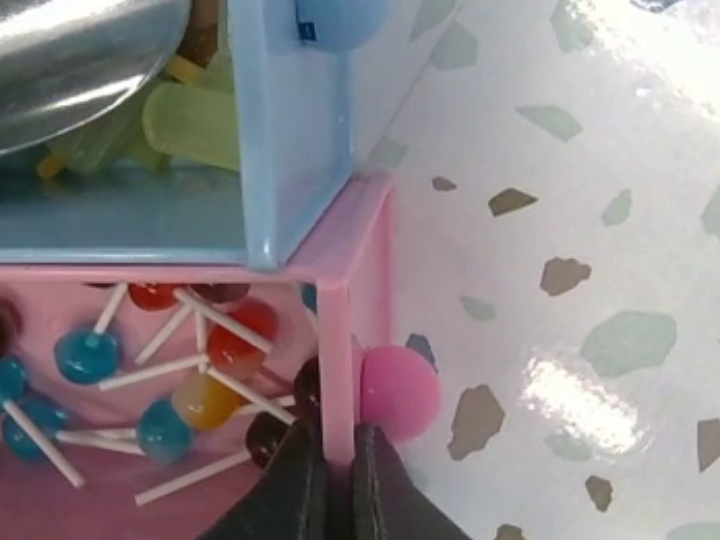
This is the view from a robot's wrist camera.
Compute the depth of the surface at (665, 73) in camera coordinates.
16.9cm, roughly.
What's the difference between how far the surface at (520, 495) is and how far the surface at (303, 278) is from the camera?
The surface at (520, 495) is 8.9cm farther back.
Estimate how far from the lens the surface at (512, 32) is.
I'd estimate 17.1cm.
